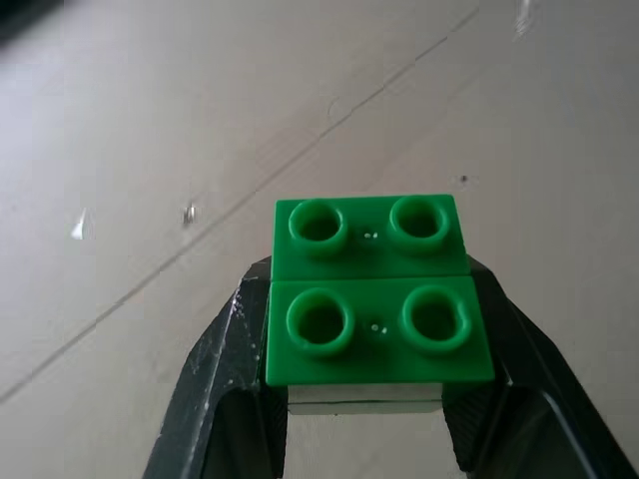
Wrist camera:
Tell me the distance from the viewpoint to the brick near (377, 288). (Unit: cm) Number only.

6.7

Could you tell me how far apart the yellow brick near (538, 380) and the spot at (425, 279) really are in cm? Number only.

not visible

